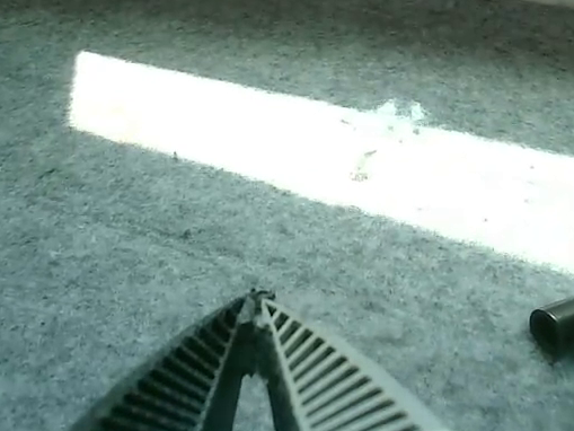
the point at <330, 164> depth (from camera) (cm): 27.7
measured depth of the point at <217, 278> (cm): 23.0
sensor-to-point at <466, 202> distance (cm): 25.9
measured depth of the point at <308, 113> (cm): 30.6
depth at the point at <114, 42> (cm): 35.9
